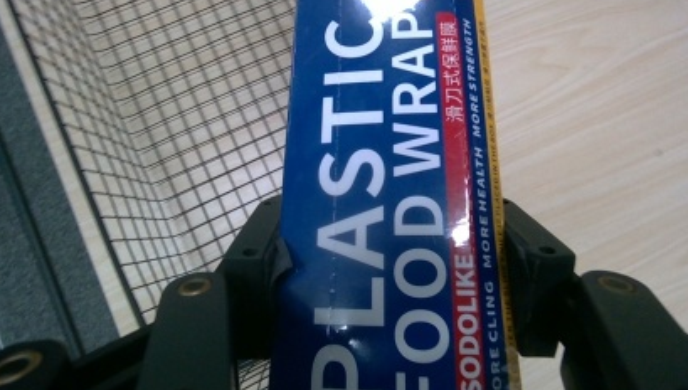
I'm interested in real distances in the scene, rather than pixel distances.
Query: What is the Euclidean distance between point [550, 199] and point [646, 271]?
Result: Just about 8.9 cm.
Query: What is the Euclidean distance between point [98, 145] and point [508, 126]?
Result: Just about 27.5 cm.
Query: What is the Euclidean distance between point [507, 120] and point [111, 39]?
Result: Just about 28.9 cm.
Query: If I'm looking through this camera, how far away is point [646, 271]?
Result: The depth is 26.2 cm.
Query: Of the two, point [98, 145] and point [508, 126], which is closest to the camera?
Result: Should be point [98, 145].
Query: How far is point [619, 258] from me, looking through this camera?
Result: Looks like 26.2 cm.
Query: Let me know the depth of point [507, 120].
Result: Somewhere near 26.7 cm.
